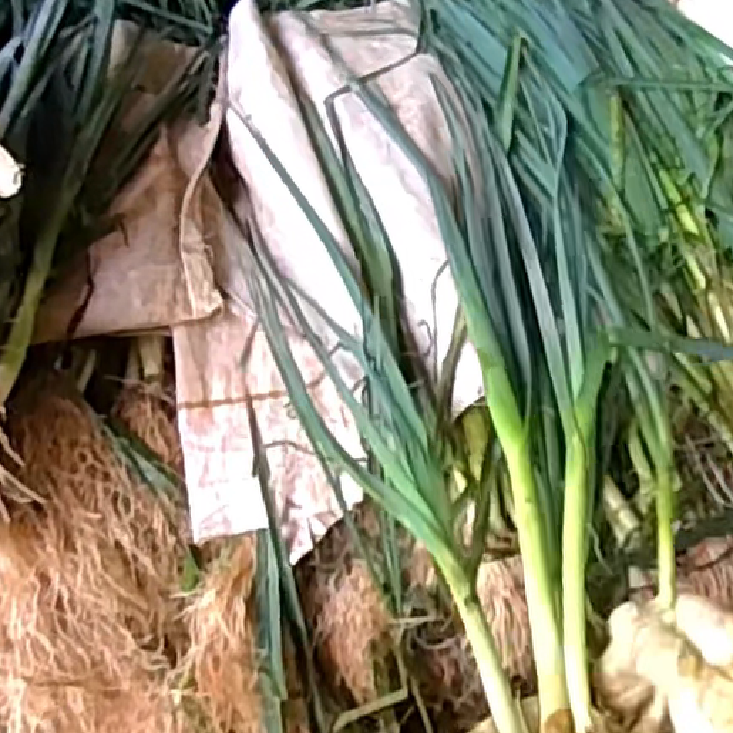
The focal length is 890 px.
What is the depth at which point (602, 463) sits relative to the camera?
620mm

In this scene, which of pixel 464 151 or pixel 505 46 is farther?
pixel 505 46

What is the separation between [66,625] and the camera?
2.003ft

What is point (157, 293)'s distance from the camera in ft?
2.289

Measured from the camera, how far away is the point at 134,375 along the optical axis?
2.278 feet

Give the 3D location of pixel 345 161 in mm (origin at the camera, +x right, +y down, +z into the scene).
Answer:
(-18, -180, 764)

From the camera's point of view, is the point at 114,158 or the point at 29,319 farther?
the point at 114,158

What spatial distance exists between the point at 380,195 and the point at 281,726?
1.315ft

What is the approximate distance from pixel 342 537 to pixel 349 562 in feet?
0.059

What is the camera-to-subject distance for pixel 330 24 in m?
0.956

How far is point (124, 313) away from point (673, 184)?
452 millimetres

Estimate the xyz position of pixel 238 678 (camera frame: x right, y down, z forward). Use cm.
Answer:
(-8.3, 20.2, 63.0)

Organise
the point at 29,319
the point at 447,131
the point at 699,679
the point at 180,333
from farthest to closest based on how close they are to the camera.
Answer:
the point at 447,131
the point at 180,333
the point at 29,319
the point at 699,679

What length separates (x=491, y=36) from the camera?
2.816 feet

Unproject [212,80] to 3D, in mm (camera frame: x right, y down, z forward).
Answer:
(-156, -292, 892)

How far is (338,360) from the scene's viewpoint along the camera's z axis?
25.94 inches

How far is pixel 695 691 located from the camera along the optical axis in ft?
1.275

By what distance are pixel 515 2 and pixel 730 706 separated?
702 millimetres

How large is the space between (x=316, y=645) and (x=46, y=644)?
0.566 ft

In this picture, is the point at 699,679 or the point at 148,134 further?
the point at 148,134

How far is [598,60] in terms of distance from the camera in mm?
777

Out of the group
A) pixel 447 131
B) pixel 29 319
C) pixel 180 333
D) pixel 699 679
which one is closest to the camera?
pixel 699 679

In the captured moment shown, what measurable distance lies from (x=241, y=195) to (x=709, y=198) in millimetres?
413
